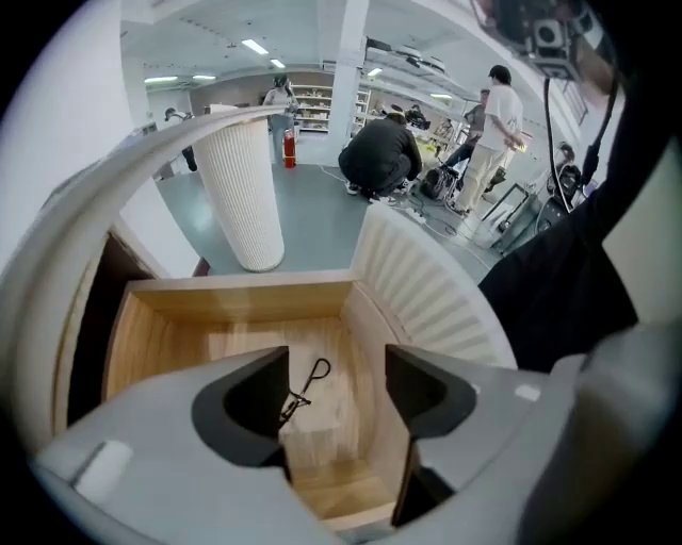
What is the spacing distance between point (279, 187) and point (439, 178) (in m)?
1.90

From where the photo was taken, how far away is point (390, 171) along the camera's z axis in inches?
45.38

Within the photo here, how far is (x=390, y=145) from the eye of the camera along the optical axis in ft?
3.37

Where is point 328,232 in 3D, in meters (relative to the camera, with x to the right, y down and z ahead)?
(-0.073, -0.293, 1.155)

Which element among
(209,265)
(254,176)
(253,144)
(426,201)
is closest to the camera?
(253,144)

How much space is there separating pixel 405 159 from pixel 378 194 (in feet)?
1.33

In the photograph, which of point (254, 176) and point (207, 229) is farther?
point (207, 229)

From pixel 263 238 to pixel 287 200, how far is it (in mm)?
797

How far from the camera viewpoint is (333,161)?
6.468 feet

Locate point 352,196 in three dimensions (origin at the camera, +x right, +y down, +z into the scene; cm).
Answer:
(13.6, -77.0, 153.0)

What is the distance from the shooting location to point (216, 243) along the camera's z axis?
968 mm

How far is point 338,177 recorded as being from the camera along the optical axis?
177.8cm

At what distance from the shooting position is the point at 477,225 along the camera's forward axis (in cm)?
171.5

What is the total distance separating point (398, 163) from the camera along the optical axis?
113.5cm

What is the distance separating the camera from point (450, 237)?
1380mm

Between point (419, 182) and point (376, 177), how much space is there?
1432mm

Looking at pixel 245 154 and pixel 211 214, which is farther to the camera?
pixel 211 214

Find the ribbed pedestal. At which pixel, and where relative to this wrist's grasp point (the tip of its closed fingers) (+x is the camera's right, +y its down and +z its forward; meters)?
(250, 181), offset (-0.336, -0.394, 0.400)
